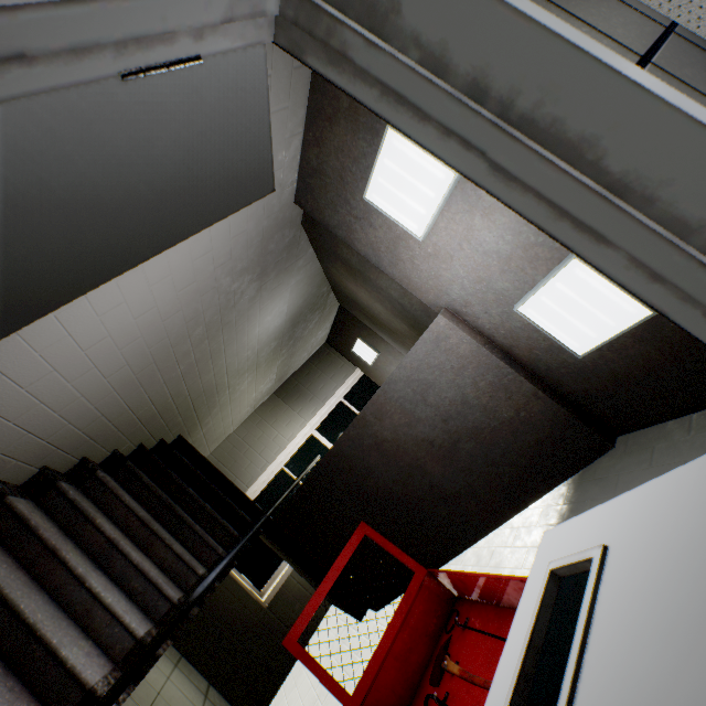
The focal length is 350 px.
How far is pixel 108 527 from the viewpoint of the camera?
2.47 metres

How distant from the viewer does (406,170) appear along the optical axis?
2.11 meters

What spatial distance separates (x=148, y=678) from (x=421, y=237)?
4807 millimetres

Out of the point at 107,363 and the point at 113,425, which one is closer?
the point at 107,363

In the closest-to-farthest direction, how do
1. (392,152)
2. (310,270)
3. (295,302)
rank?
(392,152) < (310,270) < (295,302)

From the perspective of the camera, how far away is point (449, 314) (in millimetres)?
2631

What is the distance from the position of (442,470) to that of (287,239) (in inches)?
97.0

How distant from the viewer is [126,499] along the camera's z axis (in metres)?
2.80

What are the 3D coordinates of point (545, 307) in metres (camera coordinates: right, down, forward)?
(1.16, -0.28, 2.13)

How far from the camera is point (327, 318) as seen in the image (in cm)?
633

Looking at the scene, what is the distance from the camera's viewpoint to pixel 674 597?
0.68 meters

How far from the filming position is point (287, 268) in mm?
3645

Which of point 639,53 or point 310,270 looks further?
point 310,270

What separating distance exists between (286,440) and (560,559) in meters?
5.61

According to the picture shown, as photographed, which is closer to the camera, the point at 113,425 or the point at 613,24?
the point at 613,24

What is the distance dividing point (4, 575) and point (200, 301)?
191cm

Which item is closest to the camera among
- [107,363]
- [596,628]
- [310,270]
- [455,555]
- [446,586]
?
[596,628]

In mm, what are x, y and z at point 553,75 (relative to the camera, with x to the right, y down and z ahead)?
(323, -448, 570)

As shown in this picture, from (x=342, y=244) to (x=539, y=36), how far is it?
2.63m

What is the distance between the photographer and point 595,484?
7.66 feet

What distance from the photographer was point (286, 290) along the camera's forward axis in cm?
400

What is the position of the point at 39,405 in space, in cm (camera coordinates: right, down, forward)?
(-188, 31, 211)

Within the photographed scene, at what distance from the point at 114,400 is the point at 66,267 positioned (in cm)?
239
